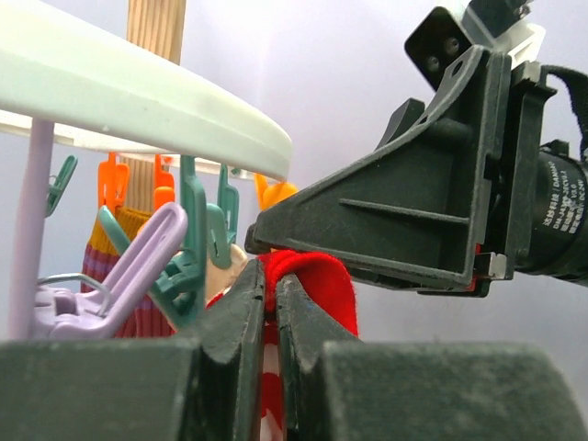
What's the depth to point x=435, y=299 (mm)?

Point x=435, y=299 sits about 633 mm away.

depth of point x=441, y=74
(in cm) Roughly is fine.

23 cm from the camera.

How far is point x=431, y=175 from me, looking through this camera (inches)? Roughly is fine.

That's 6 in.

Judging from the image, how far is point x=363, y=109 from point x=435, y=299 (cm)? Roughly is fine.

About 32 cm.

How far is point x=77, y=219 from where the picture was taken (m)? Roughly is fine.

It's about 0.66 m away.

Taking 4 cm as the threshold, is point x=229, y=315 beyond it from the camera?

Yes.

